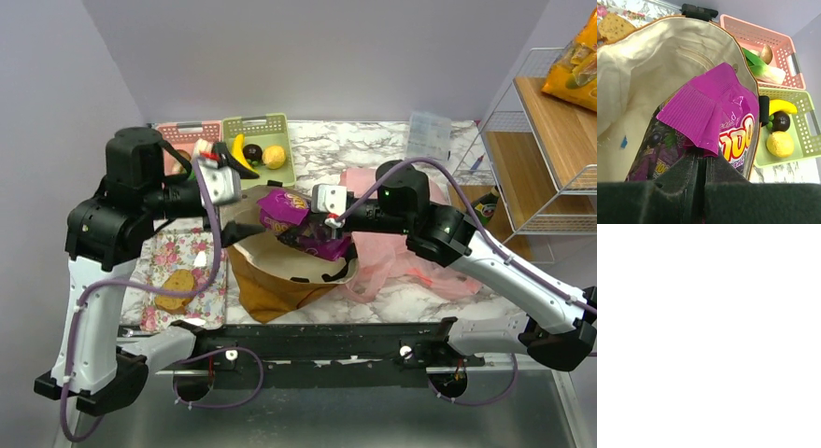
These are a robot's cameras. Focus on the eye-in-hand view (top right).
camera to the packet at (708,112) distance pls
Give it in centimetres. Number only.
12.5
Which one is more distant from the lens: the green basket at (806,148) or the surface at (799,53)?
surface at (799,53)
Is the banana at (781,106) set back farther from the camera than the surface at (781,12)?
No.
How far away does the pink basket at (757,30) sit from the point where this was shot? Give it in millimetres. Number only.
681
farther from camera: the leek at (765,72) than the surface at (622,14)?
Yes.
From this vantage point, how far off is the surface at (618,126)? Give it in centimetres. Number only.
45.3
